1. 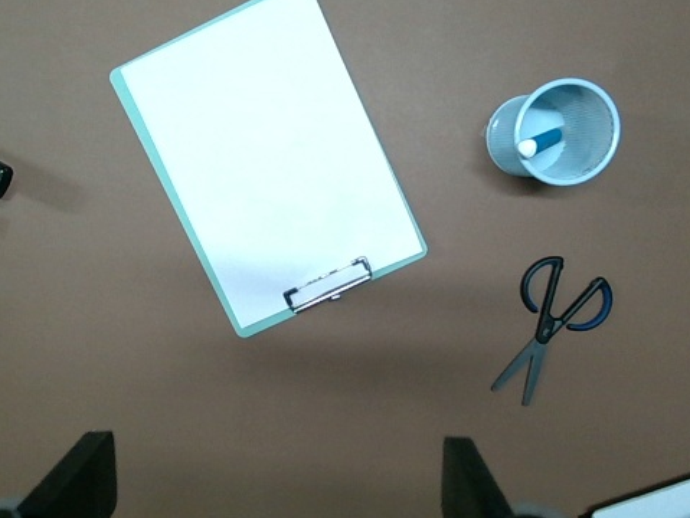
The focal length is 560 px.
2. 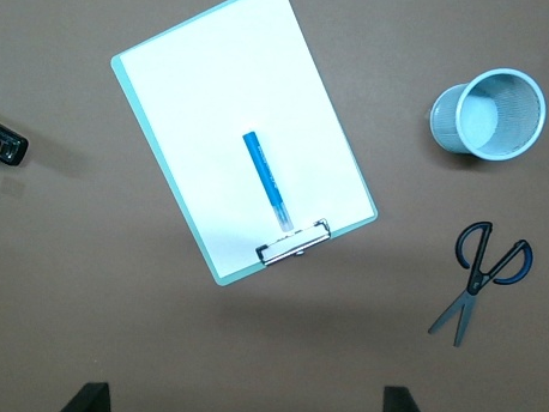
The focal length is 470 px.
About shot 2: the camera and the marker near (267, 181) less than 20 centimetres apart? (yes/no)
no
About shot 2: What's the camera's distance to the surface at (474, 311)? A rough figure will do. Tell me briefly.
Somewhere near 58 centimetres.
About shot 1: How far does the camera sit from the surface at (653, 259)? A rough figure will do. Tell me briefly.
59 centimetres, roughly.
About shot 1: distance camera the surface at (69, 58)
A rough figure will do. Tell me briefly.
That's 55 centimetres.
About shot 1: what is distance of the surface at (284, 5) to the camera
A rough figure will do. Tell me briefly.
Maybe 55 centimetres.
